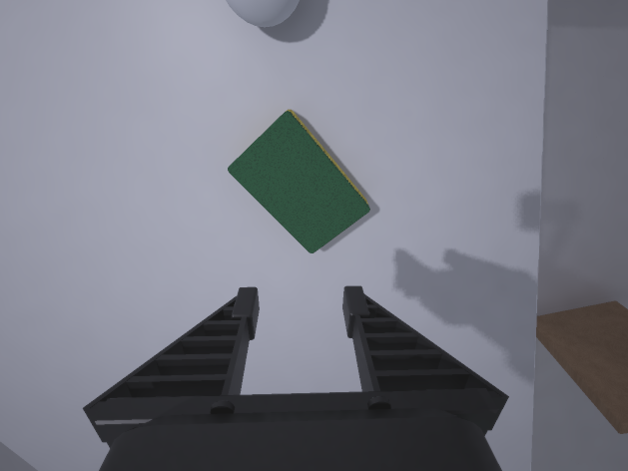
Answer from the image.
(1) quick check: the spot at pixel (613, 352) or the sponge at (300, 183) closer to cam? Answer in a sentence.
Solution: The nearer one is the sponge at (300, 183).
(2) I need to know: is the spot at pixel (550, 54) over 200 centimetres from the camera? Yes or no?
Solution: No.
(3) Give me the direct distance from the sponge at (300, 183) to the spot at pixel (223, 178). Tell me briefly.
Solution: Straight line: 8 centimetres.
